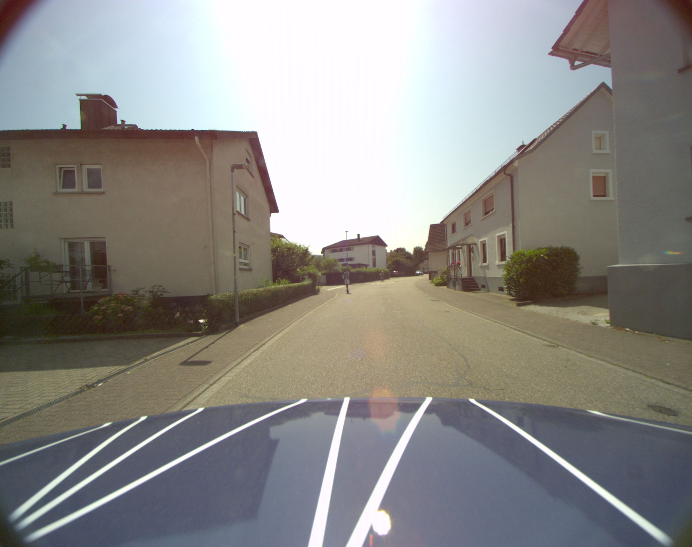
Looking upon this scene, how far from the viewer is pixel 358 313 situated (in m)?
9.97

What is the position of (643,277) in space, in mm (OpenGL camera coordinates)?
(6069, -26, -4987)

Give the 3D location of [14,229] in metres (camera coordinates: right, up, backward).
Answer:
(-12.10, 1.68, -8.83)

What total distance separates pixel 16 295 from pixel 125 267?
3.87 metres

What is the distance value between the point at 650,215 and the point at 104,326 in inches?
510

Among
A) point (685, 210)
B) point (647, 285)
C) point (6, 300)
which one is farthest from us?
point (6, 300)

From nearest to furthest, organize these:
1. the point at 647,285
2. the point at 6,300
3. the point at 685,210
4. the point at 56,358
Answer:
the point at 685,210 → the point at 647,285 → the point at 56,358 → the point at 6,300

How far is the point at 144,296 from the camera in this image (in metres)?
9.19

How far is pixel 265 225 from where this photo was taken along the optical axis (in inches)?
663

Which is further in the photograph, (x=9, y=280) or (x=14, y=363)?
(x=9, y=280)

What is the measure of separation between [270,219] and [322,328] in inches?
517

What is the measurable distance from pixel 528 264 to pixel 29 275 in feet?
59.0

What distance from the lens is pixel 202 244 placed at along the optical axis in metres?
9.84

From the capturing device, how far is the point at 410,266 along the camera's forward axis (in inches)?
3113

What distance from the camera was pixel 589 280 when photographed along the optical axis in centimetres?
1106

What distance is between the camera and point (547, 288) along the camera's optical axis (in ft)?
30.3

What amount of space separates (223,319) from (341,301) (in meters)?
8.09

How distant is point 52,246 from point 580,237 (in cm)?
2161

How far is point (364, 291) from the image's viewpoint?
20.8 metres

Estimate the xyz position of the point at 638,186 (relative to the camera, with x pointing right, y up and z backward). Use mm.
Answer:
(6081, 1881, -5071)

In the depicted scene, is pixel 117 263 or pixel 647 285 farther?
pixel 117 263

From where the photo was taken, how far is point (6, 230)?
8.87 meters

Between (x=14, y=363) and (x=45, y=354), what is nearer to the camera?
(x=14, y=363)
